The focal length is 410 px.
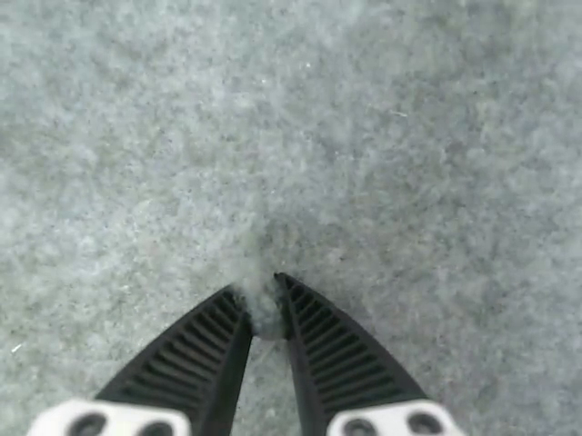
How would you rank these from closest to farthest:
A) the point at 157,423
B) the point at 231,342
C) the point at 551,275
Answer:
the point at 157,423, the point at 231,342, the point at 551,275

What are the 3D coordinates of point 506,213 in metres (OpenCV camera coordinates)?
(0.063, -0.002, 0.125)

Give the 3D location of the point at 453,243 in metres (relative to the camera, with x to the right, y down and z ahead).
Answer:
(0.047, 0.008, 0.126)

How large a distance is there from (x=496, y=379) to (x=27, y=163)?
0.533ft

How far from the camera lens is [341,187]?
12.8 cm

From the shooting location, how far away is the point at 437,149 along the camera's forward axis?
0.414 feet

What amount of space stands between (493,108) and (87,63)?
128mm

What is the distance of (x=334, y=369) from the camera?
0.299ft

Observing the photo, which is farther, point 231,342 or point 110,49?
point 110,49

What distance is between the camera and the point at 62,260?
132 mm

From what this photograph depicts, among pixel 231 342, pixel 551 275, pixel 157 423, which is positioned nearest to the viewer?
pixel 157 423

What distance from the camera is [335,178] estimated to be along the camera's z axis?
0.13 m

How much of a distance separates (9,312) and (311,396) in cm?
10.8

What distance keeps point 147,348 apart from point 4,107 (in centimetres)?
9.8

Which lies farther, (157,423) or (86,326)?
(86,326)

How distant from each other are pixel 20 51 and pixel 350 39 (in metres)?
0.11

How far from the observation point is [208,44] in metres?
0.13

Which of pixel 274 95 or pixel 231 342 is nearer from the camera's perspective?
pixel 231 342

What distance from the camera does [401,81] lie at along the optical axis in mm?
127

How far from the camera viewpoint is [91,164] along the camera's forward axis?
5.21 inches

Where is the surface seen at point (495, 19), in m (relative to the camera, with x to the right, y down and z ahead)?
(0.059, -0.061, 0.125)

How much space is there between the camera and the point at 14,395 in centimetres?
13.3

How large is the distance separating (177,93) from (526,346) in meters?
0.13
